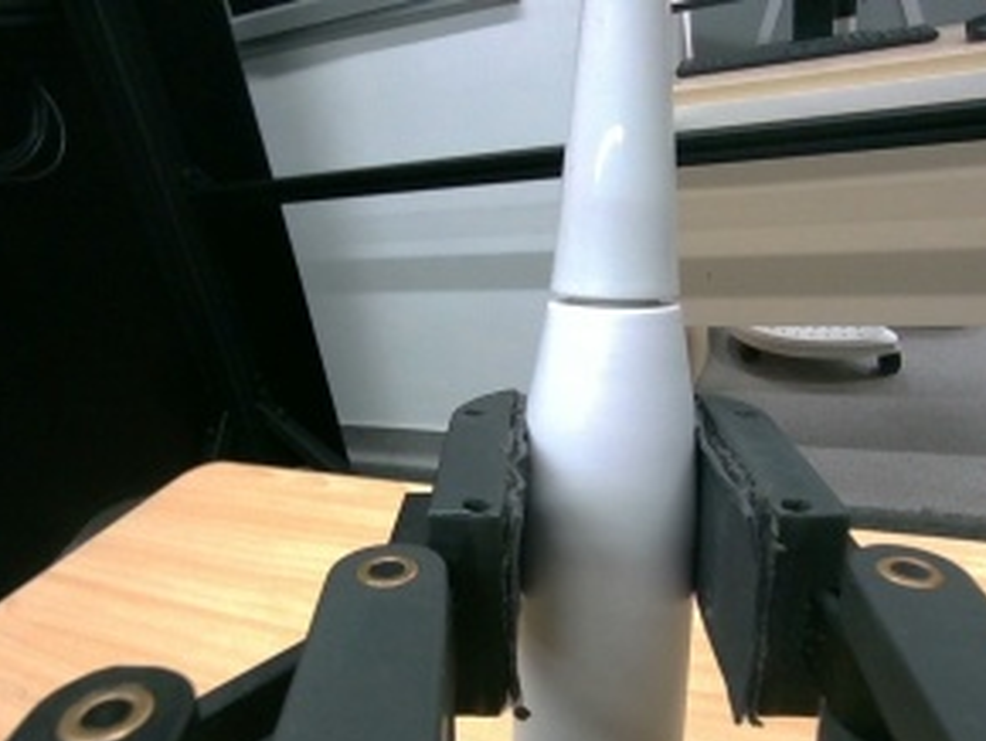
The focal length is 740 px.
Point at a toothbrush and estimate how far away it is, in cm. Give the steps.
Position in the image: (603, 511)
Opposite edges: (528, 405), (691, 411)
Size in pixels = sqrt((691 - 528)^2 + (411 - 405)^2) = 163 px
Real size ≈ 2.2 cm
Distance from the camera = focal length * real size / size in pixels = 740 * 2.2 / 163 = 10.0 cm
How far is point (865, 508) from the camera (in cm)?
124.4
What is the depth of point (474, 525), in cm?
7.6
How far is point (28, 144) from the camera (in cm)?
119.6
